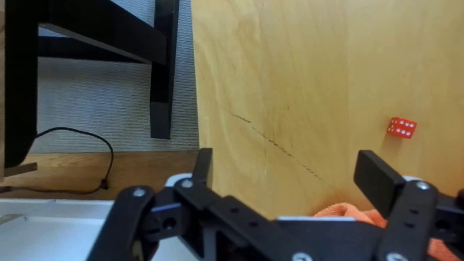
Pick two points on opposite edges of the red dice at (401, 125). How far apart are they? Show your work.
Physical size ≈ 1.7 cm
Opposite edges: (398, 137), (404, 118)
Size in pixels = √((404 - 398)² + (137 - 118)²) = 20 px
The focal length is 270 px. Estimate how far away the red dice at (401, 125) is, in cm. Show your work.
Depth = focal length · physical size / size in pixels = 270 · 1.7 / 20 = 22.9 cm
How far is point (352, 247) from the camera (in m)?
0.083
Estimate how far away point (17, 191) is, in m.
1.233
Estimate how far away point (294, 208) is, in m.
0.261
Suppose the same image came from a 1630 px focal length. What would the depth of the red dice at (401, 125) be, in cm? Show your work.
Depth = focal length · physical size / size in pixels = 1630 · 1.7 / 20 = 138.6 cm
